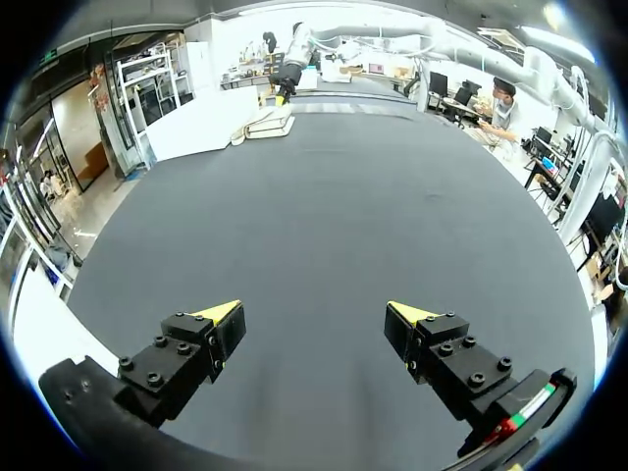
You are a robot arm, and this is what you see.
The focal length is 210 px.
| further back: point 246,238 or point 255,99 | point 255,99 |
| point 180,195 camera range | 0.41 m |
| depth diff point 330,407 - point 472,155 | -0.39 m |
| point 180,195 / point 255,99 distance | 0.59 m |
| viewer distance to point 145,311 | 0.22 m |
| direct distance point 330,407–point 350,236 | 0.24 m |
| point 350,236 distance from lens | 0.31 m |
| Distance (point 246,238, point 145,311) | 0.21 m |
